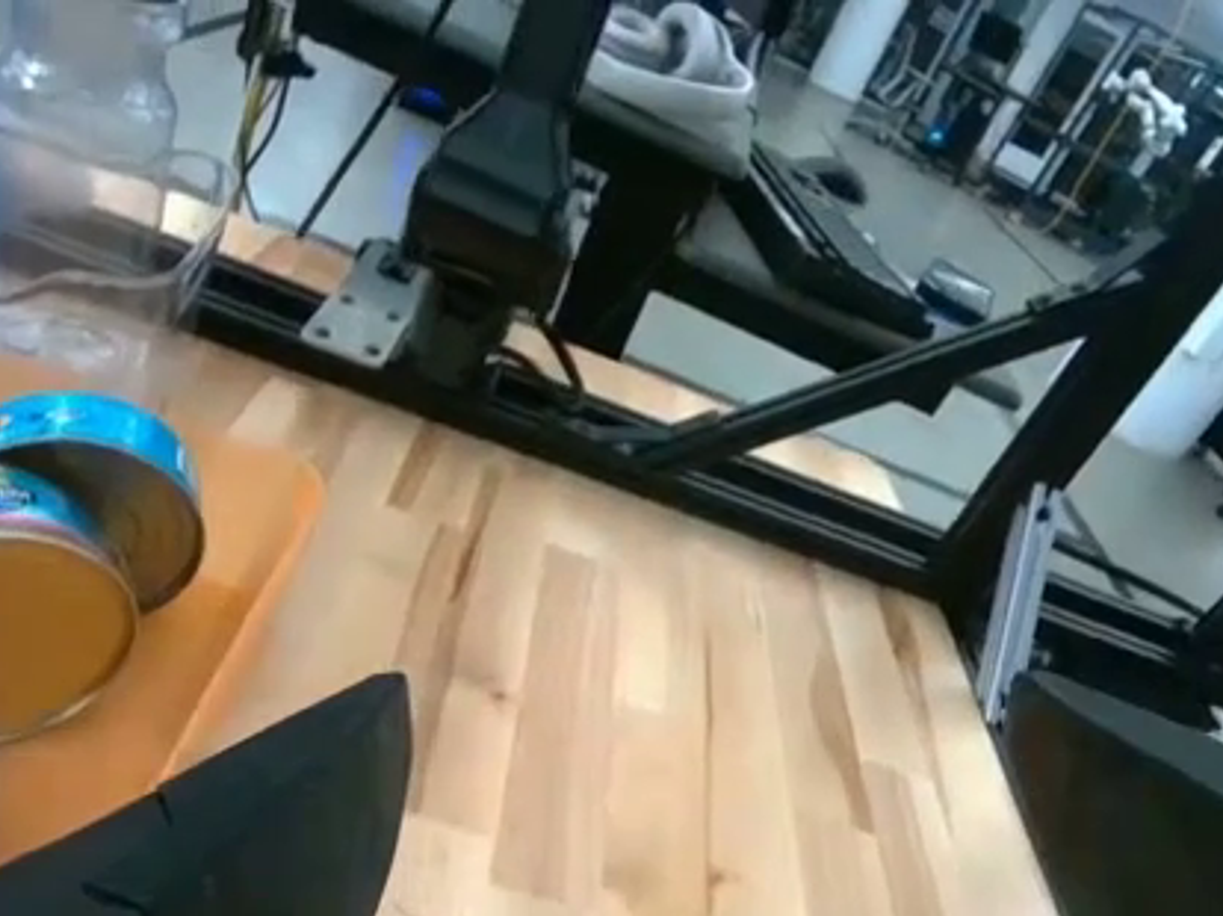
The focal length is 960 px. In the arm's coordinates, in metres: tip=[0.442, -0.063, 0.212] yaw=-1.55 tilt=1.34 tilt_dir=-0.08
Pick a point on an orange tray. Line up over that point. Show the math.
Orange tray: at (243, 548)
Going straight down, the gripper lands: below the picture
Error right in the picture ≈ -0.102 m
Error up in the picture ≈ 0.249 m
Picture right, in the arm's axes = (cos(yaw), sin(yaw)) = (cos(-1.55), sin(-1.55)) = (0.021, -1.000)
Picture up, in the arm's axes = (-sin(yaw), cos(yaw)) = (1.000, 0.021)
Move = error right · picture right + error up · picture up = -0.102 · (0.021, -1.000) + 0.249 · (1.000, 0.021) = (0.247, 0.107) m
Goal = tip + move = (0.442, -0.063) + (0.247, 0.107) = (0.689, 0.044) m
Distance to move = √(0.247² + 0.107²) = 0.269 m
Lined up to begin with (within 0.02 m)? 0.269 ≥ 0.02, so no
